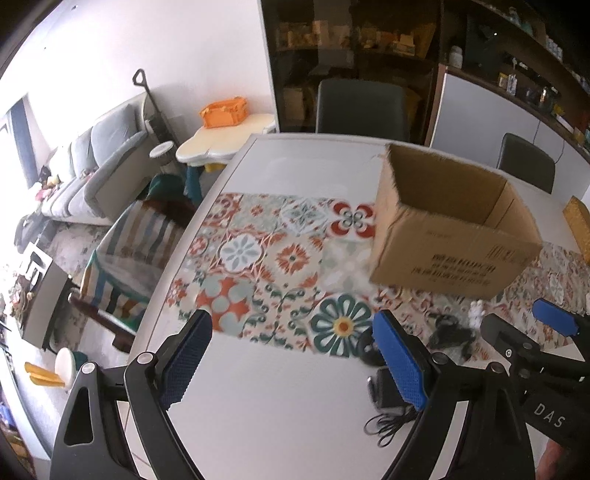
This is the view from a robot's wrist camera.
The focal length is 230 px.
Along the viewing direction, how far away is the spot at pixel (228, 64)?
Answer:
111 cm.
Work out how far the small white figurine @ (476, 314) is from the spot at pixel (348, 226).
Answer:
27 cm.
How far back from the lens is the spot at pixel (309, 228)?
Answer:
40 cm.
